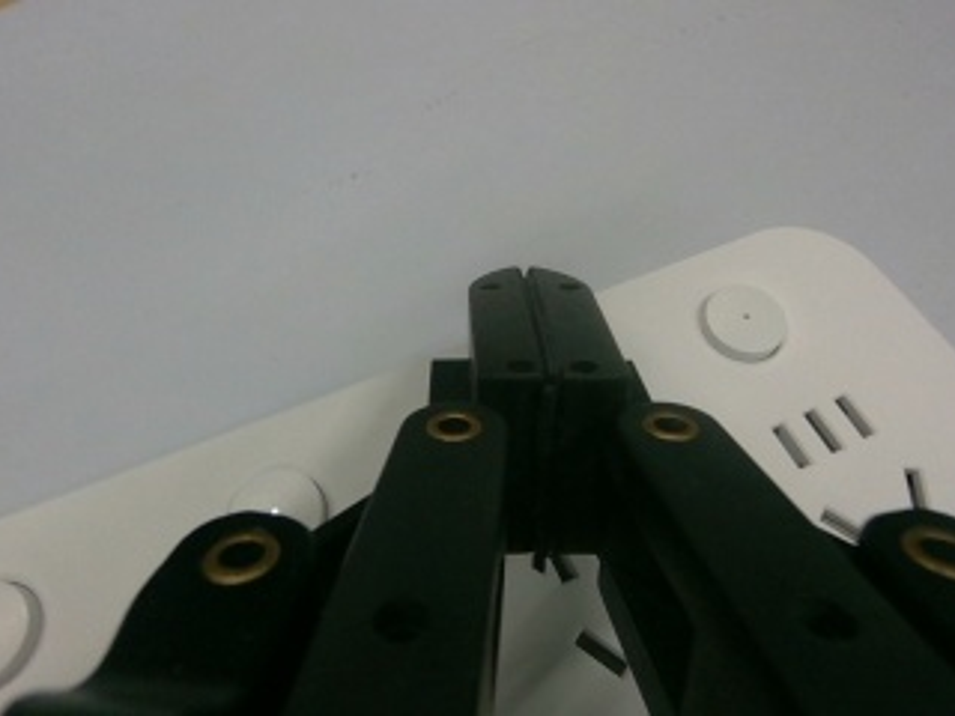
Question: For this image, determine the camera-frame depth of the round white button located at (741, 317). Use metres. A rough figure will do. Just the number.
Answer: 0.12

